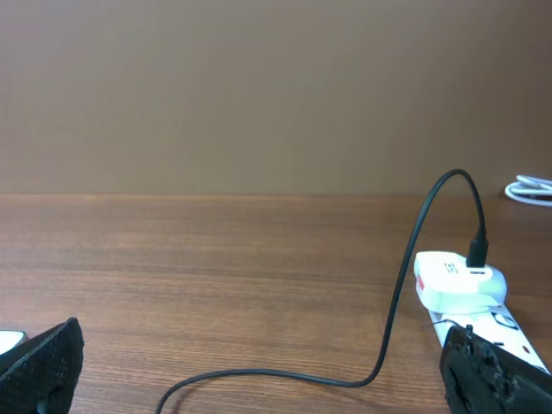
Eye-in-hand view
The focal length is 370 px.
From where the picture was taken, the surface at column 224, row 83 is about 57.3 centimetres away.
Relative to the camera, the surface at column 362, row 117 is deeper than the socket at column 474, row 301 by 25.1 centimetres.
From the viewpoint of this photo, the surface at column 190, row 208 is 60.3 centimetres away.
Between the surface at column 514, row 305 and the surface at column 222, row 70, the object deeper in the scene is the surface at column 222, row 70.
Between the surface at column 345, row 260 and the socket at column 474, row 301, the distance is 16.1 centimetres.
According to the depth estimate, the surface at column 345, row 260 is 46.4 centimetres from the camera.
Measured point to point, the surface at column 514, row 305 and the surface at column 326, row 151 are 33.6 centimetres apart.
